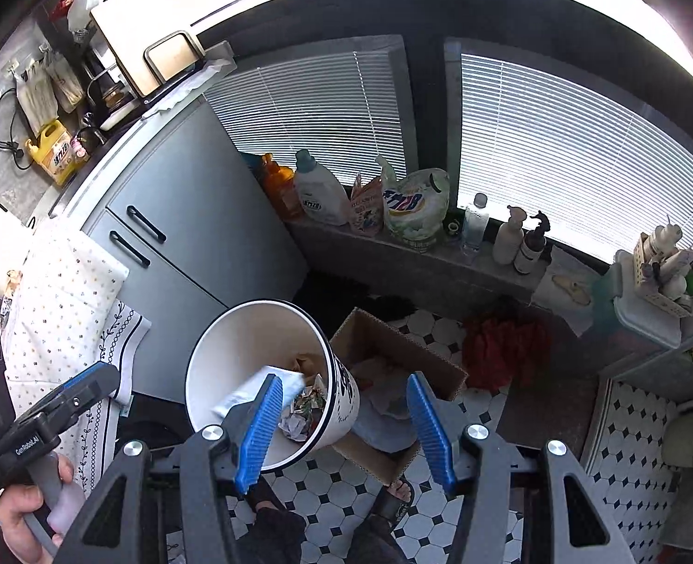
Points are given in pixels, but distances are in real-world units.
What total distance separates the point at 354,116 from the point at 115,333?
72.8 centimetres

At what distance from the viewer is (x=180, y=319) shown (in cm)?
63.7

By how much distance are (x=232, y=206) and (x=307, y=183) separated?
214 millimetres

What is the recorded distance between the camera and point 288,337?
48.0 centimetres

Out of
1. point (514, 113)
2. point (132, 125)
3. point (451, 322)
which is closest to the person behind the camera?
point (514, 113)

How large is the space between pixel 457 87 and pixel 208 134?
1.786 ft

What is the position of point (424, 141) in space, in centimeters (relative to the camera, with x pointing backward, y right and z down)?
(-58.1, 17.8, -32.5)

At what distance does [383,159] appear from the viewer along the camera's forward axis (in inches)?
23.71

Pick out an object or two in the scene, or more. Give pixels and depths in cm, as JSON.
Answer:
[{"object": "tiled kitchen floor", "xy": [436, 330], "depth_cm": 101.7}, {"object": "cardboard box", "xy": [390, 344], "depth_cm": 69.1}]

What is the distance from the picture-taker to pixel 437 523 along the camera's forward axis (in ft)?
2.188

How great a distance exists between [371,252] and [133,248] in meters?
0.647

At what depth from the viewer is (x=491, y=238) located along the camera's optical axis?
70.7 cm

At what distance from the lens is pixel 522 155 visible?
47.8cm

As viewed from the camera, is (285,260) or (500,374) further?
(285,260)

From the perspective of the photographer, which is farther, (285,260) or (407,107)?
(285,260)

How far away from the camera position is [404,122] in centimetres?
56.0

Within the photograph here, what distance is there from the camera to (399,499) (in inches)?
28.44

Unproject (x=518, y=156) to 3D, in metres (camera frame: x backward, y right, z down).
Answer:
(-0.486, 0.365, -0.275)
